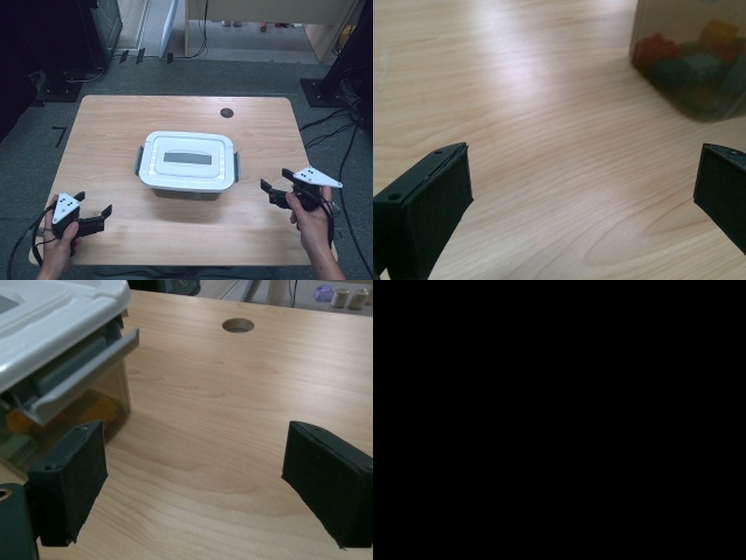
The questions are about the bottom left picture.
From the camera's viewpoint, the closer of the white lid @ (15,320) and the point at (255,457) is the white lid @ (15,320).
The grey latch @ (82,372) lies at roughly 0.151 m from the camera.
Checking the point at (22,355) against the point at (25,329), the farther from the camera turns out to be the point at (25,329).
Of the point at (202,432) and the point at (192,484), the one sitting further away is the point at (202,432).
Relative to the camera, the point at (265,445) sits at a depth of 0.242 m.
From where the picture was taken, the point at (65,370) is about 0.154 m away.
